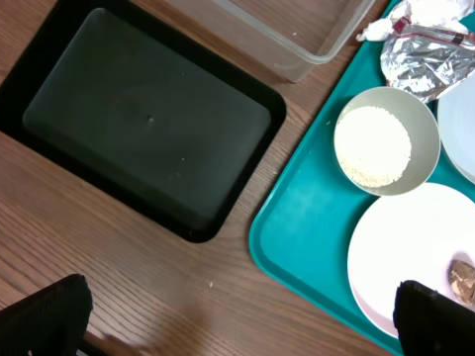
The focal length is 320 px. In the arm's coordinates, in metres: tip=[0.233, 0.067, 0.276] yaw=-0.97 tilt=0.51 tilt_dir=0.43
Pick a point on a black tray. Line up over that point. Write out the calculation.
Black tray: pixel (144, 118)
Where the gripper would land: (218, 217)
Error right in the picture ~ -0.088 m
Error up in the picture ~ 0.115 m
Picture right, in the arm's axes = (cos(yaw), sin(yaw)) = (cos(-0.97), sin(-0.97)) = (0.565, -0.825)
Picture up, in the arm's axes = (-sin(yaw), cos(yaw)) = (0.825, 0.565)
Move = error right * picture right + error up * picture up = -0.088 * (0.565, -0.825) + 0.115 * (0.825, 0.565) = (0.045, 0.138) m
Target = tip + move = (0.233, 0.067) + (0.045, 0.138) = (0.278, 0.205) m
Length of the move = sqrt(0.045**2 + 0.138**2) = 0.145 m
Already lined up (within 0.02 m)? 0.145 >= 0.02, so no
